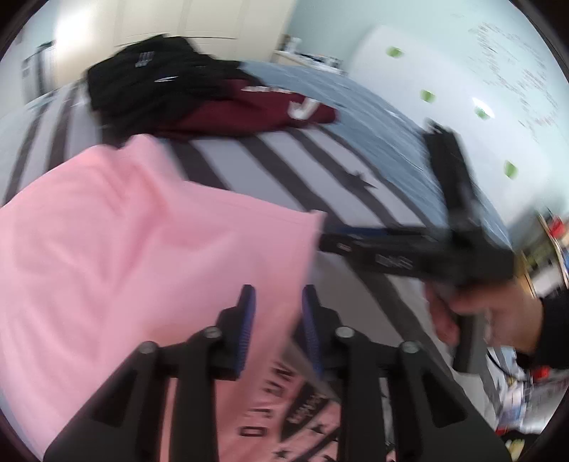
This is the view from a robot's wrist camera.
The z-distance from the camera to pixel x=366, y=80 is 1166 mm.
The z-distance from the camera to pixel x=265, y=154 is 321 mm.
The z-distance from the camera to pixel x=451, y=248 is 108 mm.
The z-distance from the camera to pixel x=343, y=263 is 248 mm.
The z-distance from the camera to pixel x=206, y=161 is 271 mm.
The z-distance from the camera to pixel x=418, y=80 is 931 mm.
